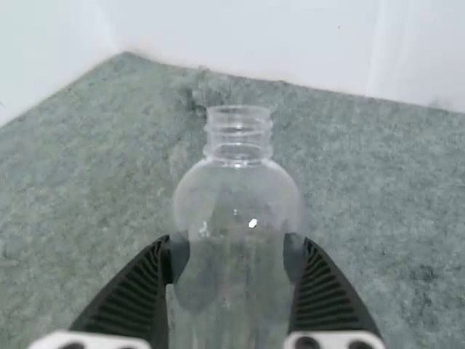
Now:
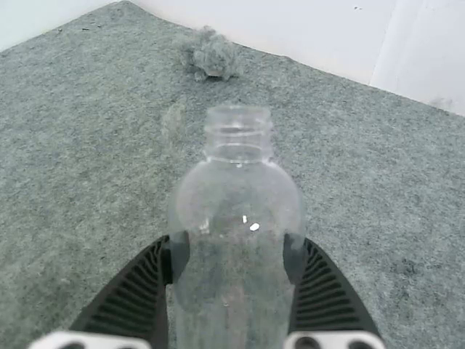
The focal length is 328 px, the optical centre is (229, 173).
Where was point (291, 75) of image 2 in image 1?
[288, 97]
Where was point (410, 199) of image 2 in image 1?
[421, 203]
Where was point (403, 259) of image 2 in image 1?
[421, 265]
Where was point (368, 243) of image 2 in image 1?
[383, 253]
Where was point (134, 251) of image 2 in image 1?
hidden
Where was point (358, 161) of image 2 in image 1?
[364, 172]
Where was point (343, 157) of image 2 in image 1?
[348, 170]
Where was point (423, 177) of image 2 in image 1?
[432, 179]
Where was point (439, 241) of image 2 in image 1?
[455, 242]
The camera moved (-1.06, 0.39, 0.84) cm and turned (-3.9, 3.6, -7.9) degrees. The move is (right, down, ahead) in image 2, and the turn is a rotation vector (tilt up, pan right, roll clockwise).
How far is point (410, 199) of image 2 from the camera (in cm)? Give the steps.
In image 1: (421, 203)
Lens distortion: small
Corrected for the turn = (421, 203) rotated by (3.9, -3.6, 7.9) degrees = (389, 204)
Disparity in x = 389 - 410 = -21 px
Pixels from centre = 389 - 229 = 160 px
Depth = (focal length * move right - pixels from centre * move ahead) / disparity = (328 * (-1.06) - 160 * 0.84) / (-21) = (-347.68 - 134.4) / (-21) = -482.08 / (-21) = 23.0 cm
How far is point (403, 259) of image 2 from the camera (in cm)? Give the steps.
In image 1: (421, 265)
Lens distortion: small
Corrected for the turn = (421, 265) rotated by (3.9, -3.6, 7.9) degrees = (379, 262)
Disparity in x = 379 - 403 = -24 px
Pixels from centre = 379 - 229 = 150 px
Depth = (focal length * move right - pixels from centre * move ahead) / disparity = (328 * (-1.06) - 150 * 0.84) / (-24) = (-347.68 - 126) / (-24) = -473.68 / (-24) = 19.7 cm
